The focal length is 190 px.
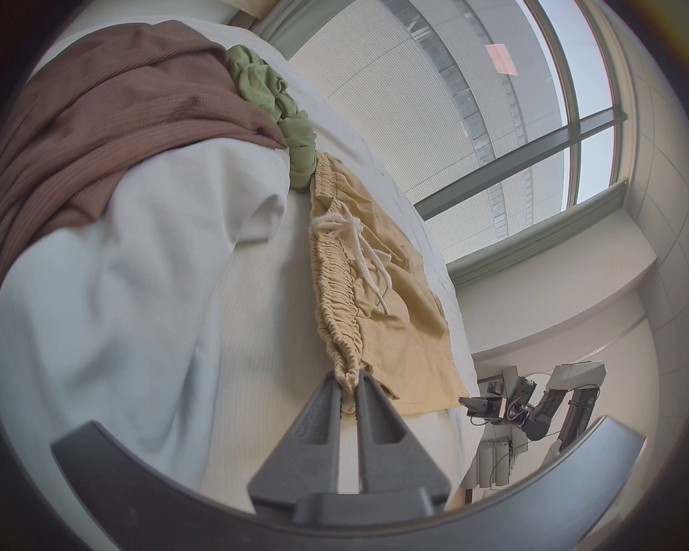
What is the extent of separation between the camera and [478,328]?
1.66 metres

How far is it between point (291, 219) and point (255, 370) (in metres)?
0.15

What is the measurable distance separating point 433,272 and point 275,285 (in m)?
0.71

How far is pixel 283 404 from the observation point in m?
0.11

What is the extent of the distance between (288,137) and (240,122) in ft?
0.26

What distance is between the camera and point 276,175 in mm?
135

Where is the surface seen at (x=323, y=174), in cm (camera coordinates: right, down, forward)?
(-2.5, -12.5, 20.9)

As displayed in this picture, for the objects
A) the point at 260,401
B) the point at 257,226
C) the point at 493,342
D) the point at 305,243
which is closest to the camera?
the point at 260,401

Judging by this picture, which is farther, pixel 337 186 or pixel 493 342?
pixel 493 342

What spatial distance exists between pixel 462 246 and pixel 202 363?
2016 millimetres

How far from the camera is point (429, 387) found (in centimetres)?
26.7

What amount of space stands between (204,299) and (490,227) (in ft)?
6.63

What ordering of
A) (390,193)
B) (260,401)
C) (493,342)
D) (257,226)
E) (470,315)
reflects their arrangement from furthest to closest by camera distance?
(470,315)
(493,342)
(390,193)
(257,226)
(260,401)

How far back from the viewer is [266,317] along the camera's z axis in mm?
130

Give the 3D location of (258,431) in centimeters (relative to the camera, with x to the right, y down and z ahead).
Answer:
(-5.4, 9.8, 8.9)

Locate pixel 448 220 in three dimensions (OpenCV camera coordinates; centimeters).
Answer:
(88.3, -47.3, 141.8)

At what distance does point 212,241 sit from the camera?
8.7 cm

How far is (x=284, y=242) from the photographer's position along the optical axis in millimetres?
172

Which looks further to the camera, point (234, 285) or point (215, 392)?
point (234, 285)

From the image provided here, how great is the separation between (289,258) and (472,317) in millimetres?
2165

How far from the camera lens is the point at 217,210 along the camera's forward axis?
0.291 ft

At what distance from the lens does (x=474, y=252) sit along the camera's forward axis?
162.3 cm
